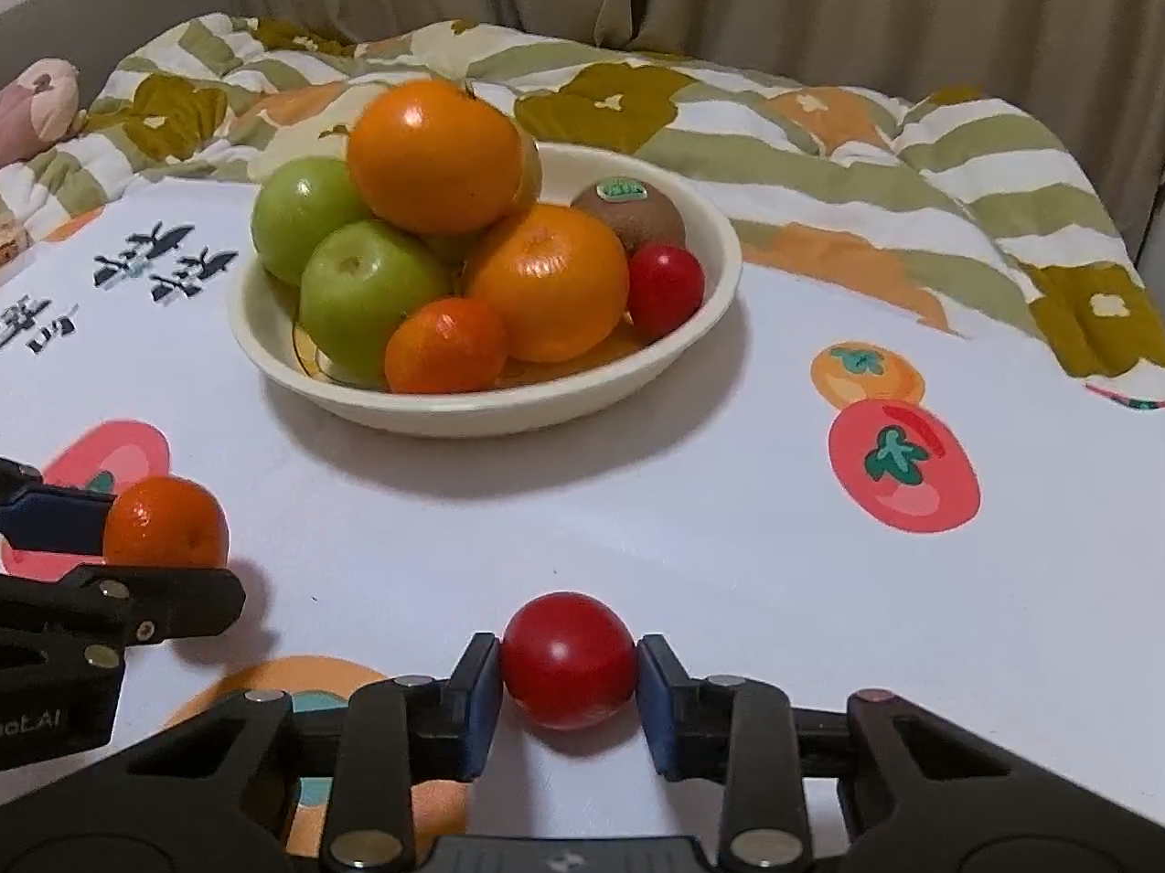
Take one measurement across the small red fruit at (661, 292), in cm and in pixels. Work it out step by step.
Real span ≈ 2.6 cm
Edge pixels: (628, 292), (704, 294)
Span in the image = √((704 − 628)² + (294 − 292)²) = 76 px
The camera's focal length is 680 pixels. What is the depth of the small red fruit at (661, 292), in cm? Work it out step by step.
Depth = focal length × real span / span in the image = 680 × 2.6 / 76 = 23.3 cm
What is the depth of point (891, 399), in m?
0.233
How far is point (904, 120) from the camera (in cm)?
88.2
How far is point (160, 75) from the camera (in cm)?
96.0
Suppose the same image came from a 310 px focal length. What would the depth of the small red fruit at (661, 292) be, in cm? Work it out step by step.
Depth = focal length × real span / span in the image = 310 × 2.6 / 76 = 10.6 cm
